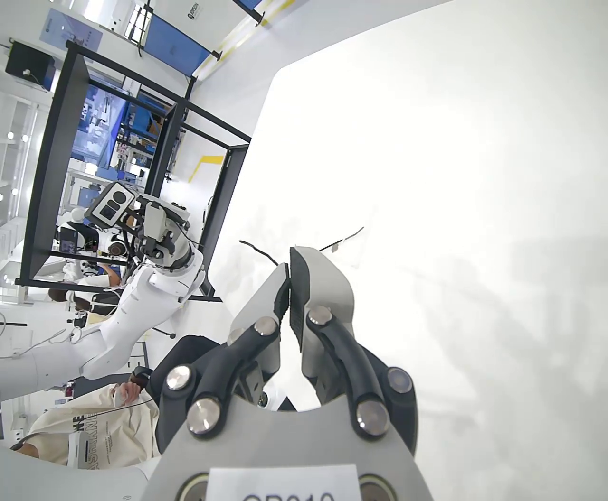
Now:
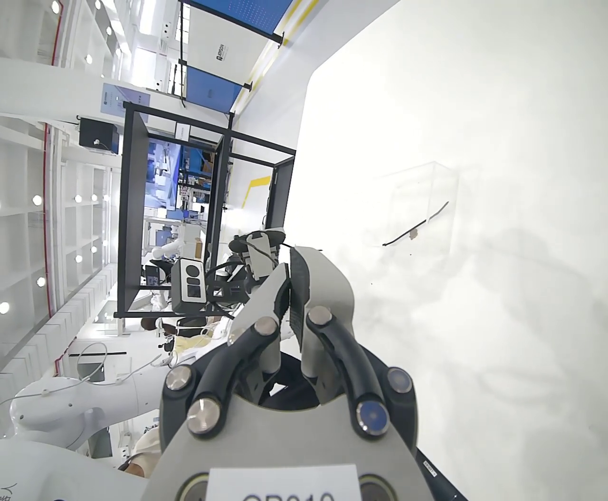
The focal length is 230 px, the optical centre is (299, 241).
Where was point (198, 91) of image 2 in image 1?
[160, 44]
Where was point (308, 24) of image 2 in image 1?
[290, 12]
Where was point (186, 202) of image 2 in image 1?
[123, 162]
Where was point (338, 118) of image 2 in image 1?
[295, 123]
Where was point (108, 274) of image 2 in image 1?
[13, 229]
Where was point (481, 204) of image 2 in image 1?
[389, 233]
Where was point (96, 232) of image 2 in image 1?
[6, 177]
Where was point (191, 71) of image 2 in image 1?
[156, 21]
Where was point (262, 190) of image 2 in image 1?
[213, 169]
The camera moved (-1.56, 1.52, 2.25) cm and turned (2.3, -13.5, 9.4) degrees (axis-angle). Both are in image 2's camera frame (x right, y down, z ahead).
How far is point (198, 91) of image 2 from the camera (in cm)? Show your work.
In image 1: (160, 44)
Lens distortion: too large to triangulate
Depth by eye ≈ 391.4 cm
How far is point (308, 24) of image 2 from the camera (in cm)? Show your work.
In image 1: (290, 12)
Lens distortion: too large to triangulate
Depth by eye ≈ 220.4 cm
